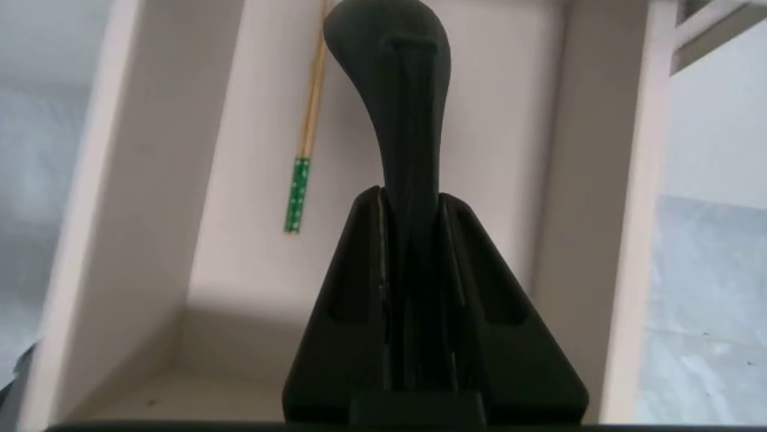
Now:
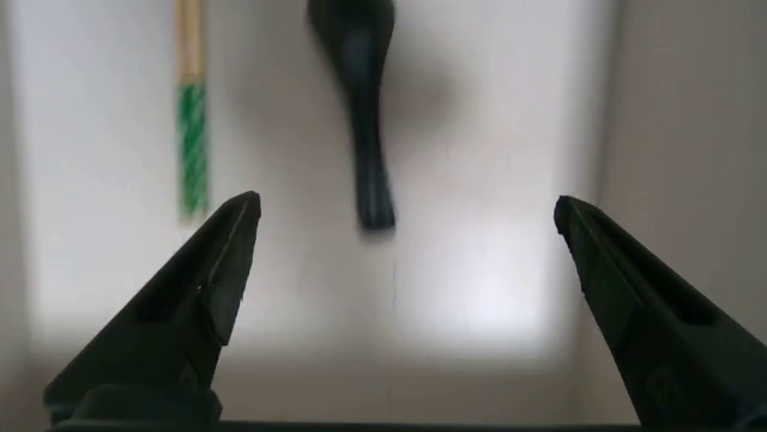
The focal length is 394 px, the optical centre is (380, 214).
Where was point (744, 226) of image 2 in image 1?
[586, 256]
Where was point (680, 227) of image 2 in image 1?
[567, 261]
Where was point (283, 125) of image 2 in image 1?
[350, 185]
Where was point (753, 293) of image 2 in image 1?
[587, 290]
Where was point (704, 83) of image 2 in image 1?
[578, 183]
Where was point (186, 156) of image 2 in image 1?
[294, 197]
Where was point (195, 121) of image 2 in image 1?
[302, 178]
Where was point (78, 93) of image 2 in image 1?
[244, 157]
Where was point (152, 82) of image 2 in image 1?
[283, 155]
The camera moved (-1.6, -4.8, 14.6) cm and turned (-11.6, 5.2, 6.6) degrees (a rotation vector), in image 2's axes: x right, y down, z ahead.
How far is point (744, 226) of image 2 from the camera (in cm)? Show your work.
Match in image 1: (586, 256)
Lens distortion: small
Without the rotation = (586, 256) rotated by (11.6, -5.2, -6.6) degrees = (542, 155)
Disparity in x = 542 - 744 = -202 px
Pixels from centre = 542 - 380 = 162 px
Depth = (focal length × move right - pixels from centre × move ahead) / disparity = (394 × (-1.6) - 162 × 14.6) / (-202) = (-630.4 - 2365.2) / (-202) = -2995.6 / (-202) = 14.8 cm
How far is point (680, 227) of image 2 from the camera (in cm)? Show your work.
Match in image 1: (567, 261)
Lens distortion: small
Without the rotation = (567, 261) rotated by (11.6, -5.2, -6.6) degrees = (525, 162)
Disparity in x = 525 - 680 = -155 px
Pixels from centre = 525 - 380 = 145 px
Depth = (focal length × move right - pixels from centre × move ahead) / disparity = (394 × (-1.6) - 145 × 14.6) / (-155) = (-630.4 - 2117) / (-155) = -2747.4 / (-155) = 17.7 cm
